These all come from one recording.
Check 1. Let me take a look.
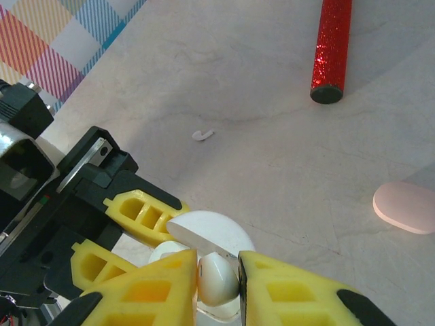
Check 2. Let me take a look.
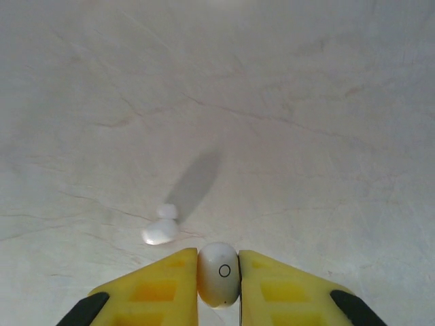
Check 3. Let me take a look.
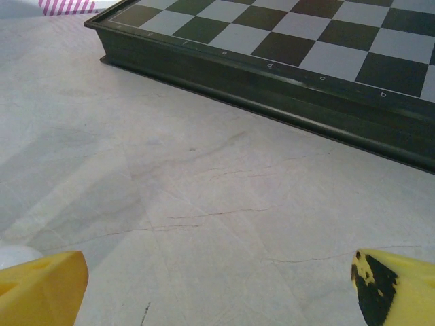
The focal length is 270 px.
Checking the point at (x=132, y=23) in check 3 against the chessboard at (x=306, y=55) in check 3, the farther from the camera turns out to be the point at (x=132, y=23) in check 3.
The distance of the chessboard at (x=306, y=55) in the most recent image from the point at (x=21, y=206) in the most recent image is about 0.24 m.
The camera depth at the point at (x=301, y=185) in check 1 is 0.32 m.
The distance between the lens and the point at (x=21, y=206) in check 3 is 0.19 m.
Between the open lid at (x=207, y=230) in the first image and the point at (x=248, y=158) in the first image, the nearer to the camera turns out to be the open lid at (x=207, y=230) in the first image.
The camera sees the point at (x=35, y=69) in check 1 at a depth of 0.59 m.
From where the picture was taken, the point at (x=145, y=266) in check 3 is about 0.16 m away.
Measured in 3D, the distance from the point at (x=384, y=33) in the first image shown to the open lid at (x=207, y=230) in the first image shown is 0.39 m.
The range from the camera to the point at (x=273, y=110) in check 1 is 0.38 m.
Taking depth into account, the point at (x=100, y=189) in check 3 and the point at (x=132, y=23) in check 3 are 0.17 m apart.
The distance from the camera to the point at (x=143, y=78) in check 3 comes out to 0.27 m.
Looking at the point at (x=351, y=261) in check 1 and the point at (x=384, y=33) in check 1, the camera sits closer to the point at (x=351, y=261) in check 1.
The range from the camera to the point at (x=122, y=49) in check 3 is 0.27 m.
